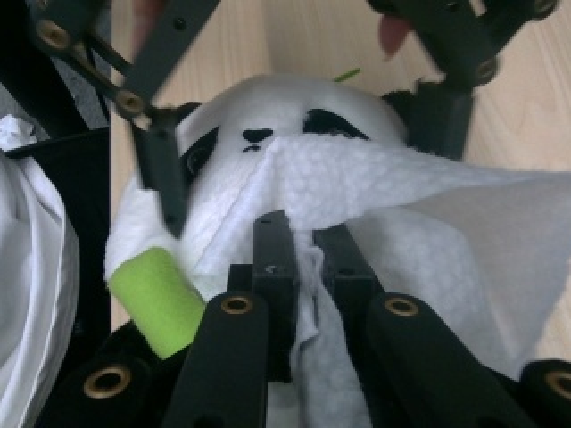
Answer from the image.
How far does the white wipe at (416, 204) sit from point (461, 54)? 5.9 cm
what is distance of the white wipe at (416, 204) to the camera 9.4 cm
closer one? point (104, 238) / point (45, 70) Point (104, 238)
